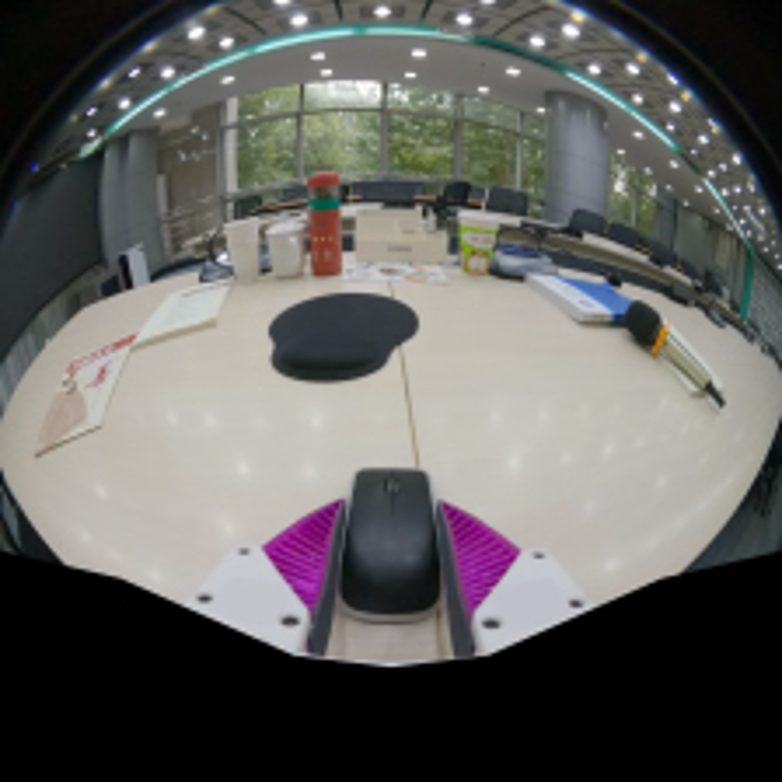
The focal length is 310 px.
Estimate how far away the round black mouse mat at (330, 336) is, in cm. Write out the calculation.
Physical size ≈ 18.6 cm
Edges: (270, 336), (410, 336)
Size in the image = 410 − 270 = 140 px
Distance from the camera = focal length × physical size / size in the image = 310 × 18.6 / 140 = 41.2 cm
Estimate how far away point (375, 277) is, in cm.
58.1
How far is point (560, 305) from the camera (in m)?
0.50
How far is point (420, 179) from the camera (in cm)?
437.4
